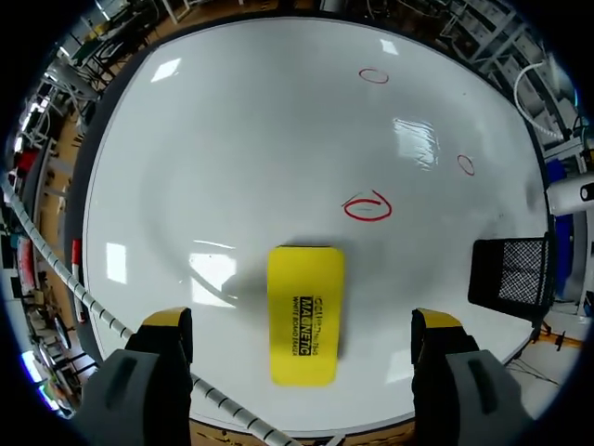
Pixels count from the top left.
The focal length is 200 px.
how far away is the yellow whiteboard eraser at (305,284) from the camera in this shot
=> 0.113 m.
